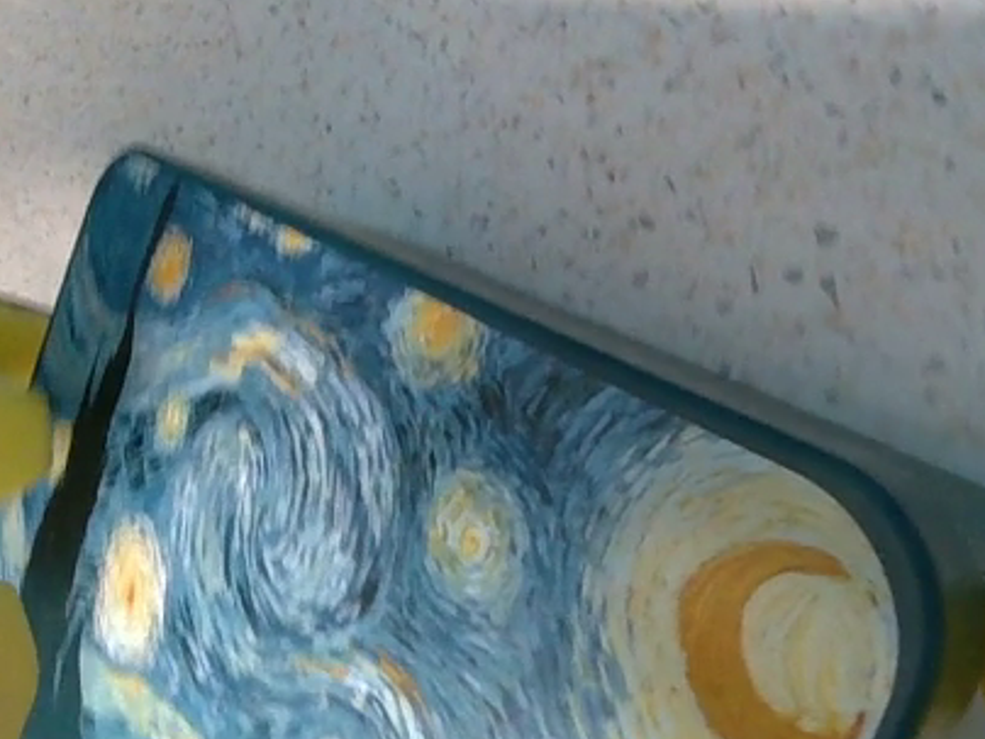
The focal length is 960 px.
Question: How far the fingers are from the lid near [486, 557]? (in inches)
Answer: I estimate 0.6 in.

